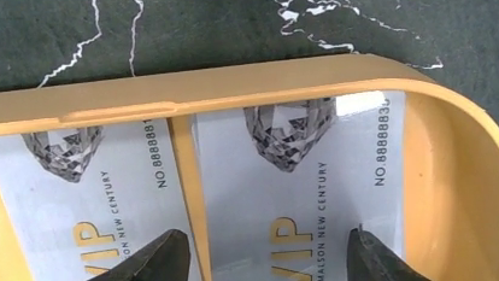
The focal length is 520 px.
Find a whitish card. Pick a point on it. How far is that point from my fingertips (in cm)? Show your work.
Where the fingertips would meet: pixel (263, 242), depth ≈ 14.9 cm
Whitish card: pixel (86, 180), depth ≈ 15.8 cm
Ahead = object depth - fingertip depth = 15.8 - 14.9 = 0.9 cm
Right of the fingertips ≈ -5.4 cm
Down from the fingertips ≈ -1.8 cm
Total distance = √(ahead² + right² + down²) = √(0.9² + (-5.4)² + (-1.8)²) = 5.8 cm
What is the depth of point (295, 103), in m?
0.135
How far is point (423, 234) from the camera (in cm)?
17.9
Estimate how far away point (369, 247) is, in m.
0.123
